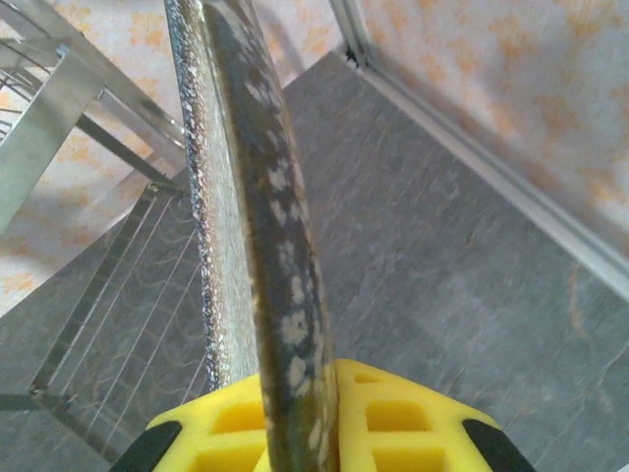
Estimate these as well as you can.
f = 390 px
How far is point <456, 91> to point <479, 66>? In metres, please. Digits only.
0.088
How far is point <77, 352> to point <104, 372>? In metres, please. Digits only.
0.064
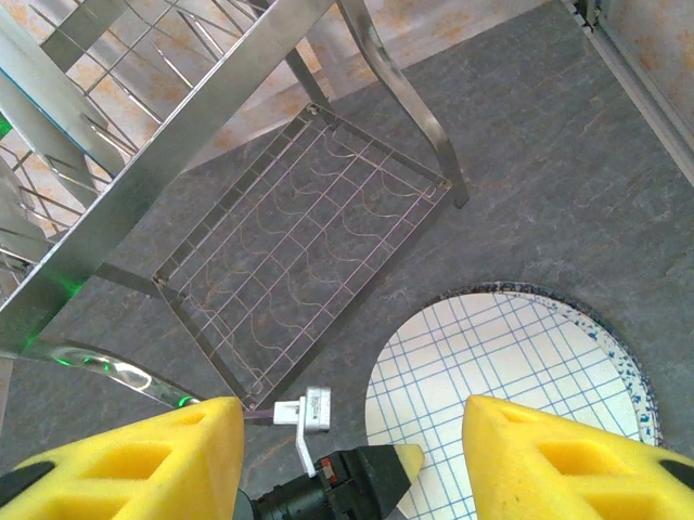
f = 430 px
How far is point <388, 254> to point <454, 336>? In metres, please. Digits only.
0.130
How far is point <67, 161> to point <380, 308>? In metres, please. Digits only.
0.382
